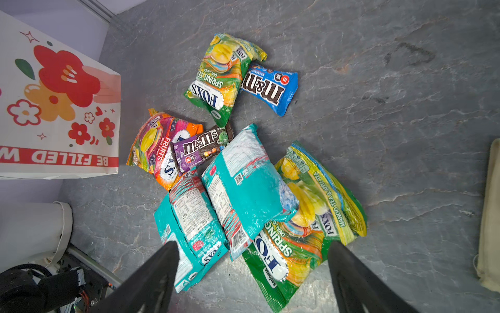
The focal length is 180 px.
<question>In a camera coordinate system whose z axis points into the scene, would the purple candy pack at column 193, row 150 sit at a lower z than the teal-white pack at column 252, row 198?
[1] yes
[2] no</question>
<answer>2</answer>
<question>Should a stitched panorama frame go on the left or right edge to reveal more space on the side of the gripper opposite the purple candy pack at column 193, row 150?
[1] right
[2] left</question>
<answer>1</answer>
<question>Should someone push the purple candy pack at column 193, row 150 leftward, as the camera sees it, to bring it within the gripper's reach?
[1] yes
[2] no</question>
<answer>2</answer>
